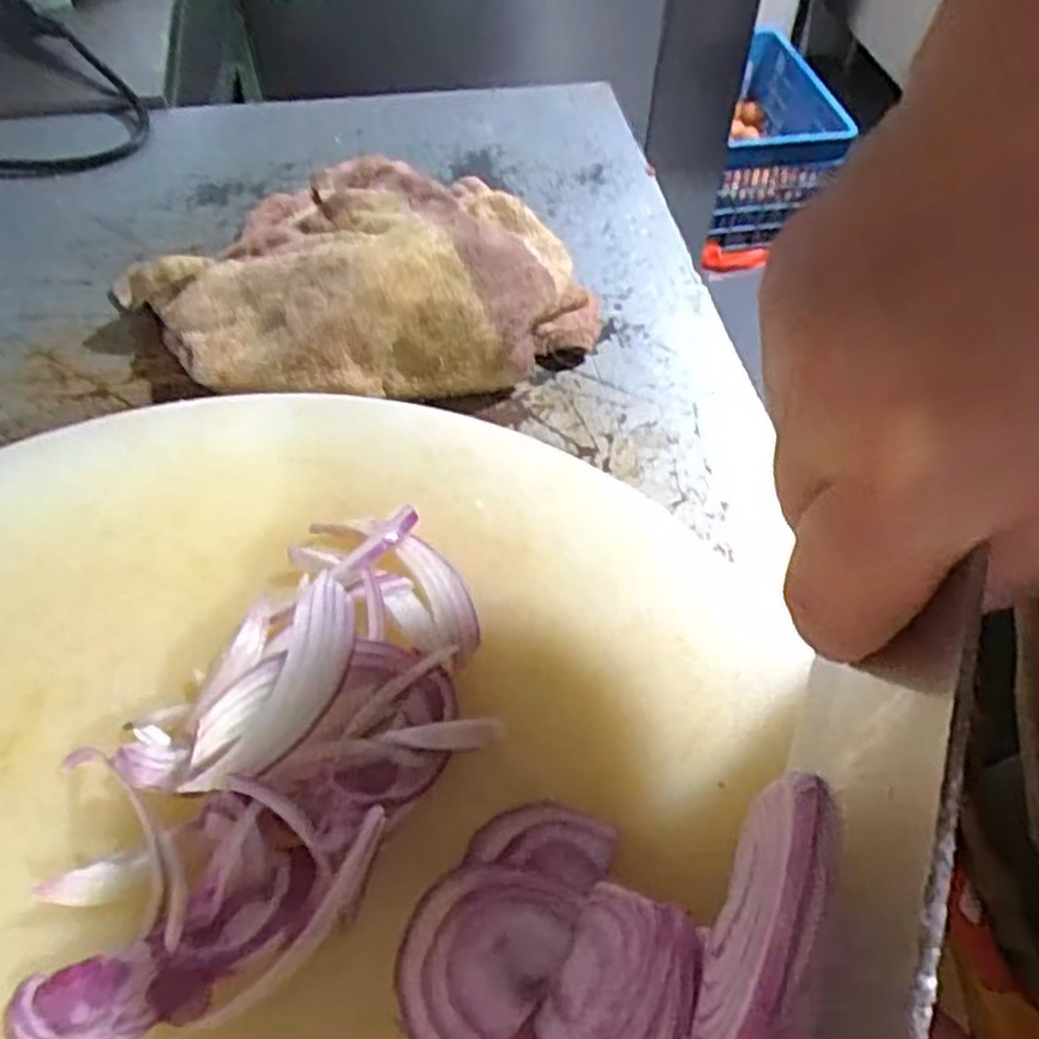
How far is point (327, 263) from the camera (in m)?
0.44
